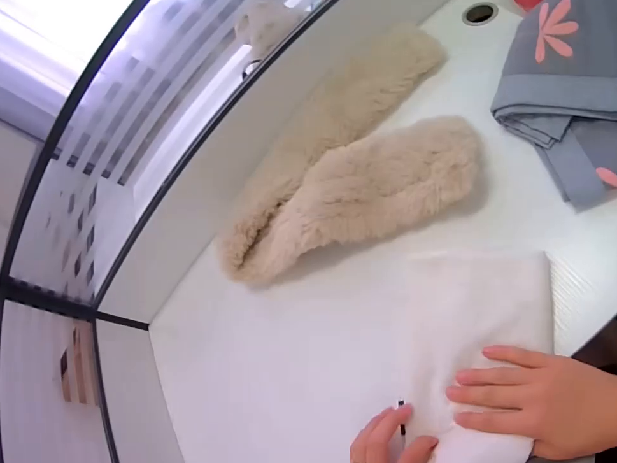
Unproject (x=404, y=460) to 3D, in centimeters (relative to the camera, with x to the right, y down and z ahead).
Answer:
(7.9, 20.8, 30.4)

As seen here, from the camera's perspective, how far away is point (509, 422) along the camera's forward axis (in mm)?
258

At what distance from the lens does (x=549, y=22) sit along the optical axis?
1.055 feet

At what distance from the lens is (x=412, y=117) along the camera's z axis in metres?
0.469

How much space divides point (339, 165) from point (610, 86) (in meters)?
0.324

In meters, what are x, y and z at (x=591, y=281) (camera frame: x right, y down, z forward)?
(0.253, 0.042, 0.285)

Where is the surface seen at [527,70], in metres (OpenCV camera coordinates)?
(0.227, -0.183, 0.352)

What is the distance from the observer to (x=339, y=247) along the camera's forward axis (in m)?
0.473

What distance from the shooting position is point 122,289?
861 mm

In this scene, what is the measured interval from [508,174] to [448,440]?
0.278m

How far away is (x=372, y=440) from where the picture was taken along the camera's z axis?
1.064 feet

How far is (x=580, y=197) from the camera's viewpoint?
0.304 meters

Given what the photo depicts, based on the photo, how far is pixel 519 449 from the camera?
24.3 centimetres

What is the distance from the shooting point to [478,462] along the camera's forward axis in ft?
0.851
